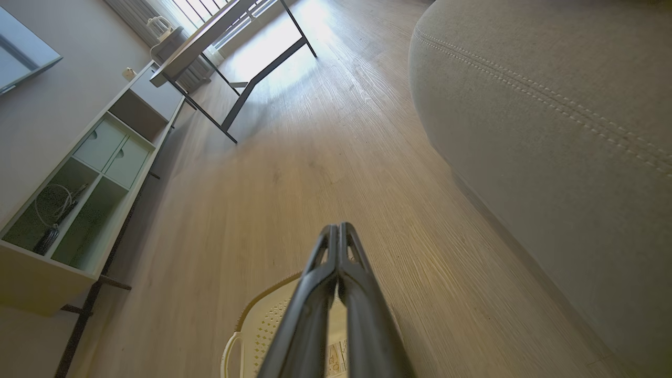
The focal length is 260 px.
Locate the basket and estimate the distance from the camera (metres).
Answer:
(263,315), 0.476 metres

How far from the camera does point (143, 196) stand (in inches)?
71.95

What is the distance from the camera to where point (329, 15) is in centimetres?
184.3

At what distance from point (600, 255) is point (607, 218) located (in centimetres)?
3.9

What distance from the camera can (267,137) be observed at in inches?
49.23

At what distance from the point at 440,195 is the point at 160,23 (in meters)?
2.709

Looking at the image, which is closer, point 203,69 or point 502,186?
point 502,186

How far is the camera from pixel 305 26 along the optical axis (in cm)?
200.4

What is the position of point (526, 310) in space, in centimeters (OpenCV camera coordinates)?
(29.3, 18.8, 38.6)

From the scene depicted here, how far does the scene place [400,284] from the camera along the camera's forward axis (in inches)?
20.37

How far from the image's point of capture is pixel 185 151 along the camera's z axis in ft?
6.102

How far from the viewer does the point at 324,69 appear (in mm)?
1341

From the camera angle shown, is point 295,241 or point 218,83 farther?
point 218,83

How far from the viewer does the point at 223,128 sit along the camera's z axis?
4.533ft

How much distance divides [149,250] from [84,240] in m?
0.373

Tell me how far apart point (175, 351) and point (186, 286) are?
0.713 feet

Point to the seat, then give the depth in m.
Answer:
(550, 104), 0.187 m

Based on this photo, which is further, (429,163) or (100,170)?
(100,170)

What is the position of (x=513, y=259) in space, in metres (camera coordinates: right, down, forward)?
(0.303, 0.123, 0.435)
